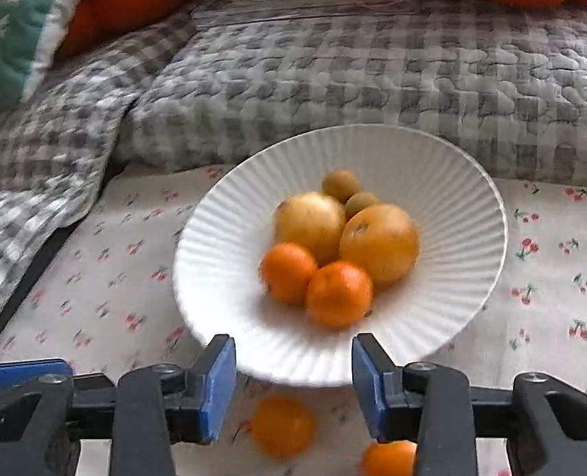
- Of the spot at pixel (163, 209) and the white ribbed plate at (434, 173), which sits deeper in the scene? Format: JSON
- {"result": "spot at pixel (163, 209)"}
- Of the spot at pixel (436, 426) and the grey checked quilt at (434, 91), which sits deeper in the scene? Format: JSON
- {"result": "grey checked quilt at (434, 91)"}
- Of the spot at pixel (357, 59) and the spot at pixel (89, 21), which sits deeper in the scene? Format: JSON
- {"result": "spot at pixel (89, 21)"}
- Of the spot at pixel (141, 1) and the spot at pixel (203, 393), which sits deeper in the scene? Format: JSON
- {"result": "spot at pixel (141, 1)"}
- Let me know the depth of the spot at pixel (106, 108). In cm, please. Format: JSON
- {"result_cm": 46.5}
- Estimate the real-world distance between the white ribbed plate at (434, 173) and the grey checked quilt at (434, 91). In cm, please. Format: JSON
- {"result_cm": 7.6}
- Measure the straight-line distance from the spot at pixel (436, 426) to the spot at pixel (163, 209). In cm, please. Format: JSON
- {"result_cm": 39.4}
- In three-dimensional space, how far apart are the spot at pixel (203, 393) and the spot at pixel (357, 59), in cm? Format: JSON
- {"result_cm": 36.4}
